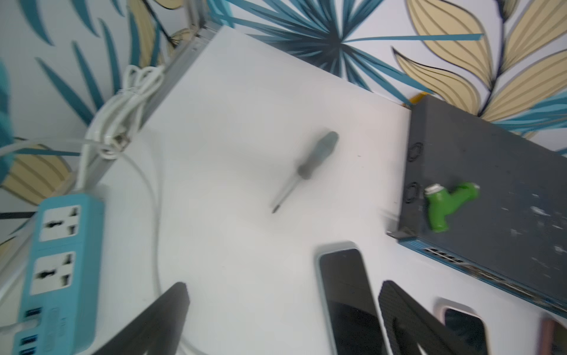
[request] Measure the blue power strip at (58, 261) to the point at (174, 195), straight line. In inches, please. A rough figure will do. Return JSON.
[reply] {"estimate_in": 5}
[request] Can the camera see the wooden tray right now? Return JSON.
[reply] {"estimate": false}
